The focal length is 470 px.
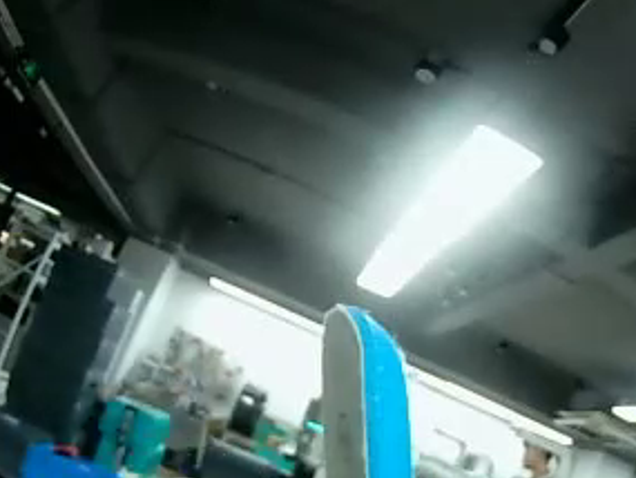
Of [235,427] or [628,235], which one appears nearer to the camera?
[628,235]

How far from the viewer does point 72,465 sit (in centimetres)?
121.7

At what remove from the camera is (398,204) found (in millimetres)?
4379

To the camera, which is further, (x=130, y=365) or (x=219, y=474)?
(x=130, y=365)

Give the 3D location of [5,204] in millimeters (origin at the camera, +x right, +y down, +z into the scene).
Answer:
(-3268, -599, 4183)

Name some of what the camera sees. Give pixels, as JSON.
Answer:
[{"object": "insole", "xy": [371, 414]}]

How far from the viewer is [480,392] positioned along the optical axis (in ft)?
18.857

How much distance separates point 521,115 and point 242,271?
4.658 meters

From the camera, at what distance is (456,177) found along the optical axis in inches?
81.15

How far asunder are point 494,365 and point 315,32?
490.2 centimetres

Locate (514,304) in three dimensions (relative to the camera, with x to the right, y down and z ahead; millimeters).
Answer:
(1942, 602, 4369)

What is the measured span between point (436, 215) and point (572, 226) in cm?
124.5

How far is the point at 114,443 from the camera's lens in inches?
66.90

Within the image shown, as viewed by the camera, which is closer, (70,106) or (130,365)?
(70,106)

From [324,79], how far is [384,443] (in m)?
3.136

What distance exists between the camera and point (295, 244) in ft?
20.835

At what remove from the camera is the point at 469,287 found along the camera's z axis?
492.5cm

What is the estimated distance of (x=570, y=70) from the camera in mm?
2176
